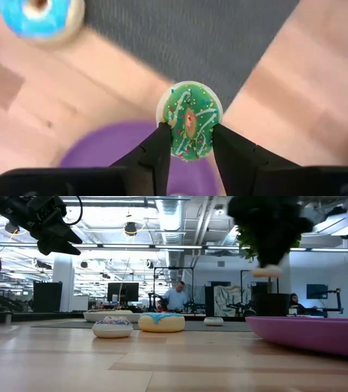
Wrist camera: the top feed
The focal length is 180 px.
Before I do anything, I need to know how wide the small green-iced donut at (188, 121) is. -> 3.5 centimeters.
